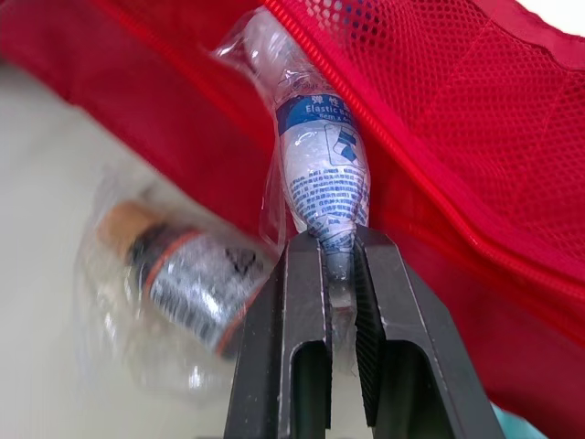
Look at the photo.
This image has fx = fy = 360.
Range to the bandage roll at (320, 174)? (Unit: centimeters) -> 9.4 centimeters
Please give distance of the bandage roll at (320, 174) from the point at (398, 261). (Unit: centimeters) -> 3.2 centimeters
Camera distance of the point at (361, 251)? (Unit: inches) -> 3.1 inches
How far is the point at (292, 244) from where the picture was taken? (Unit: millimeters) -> 86 millimeters
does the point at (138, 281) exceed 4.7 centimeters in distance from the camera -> yes
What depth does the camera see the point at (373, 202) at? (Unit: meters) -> 0.116 meters
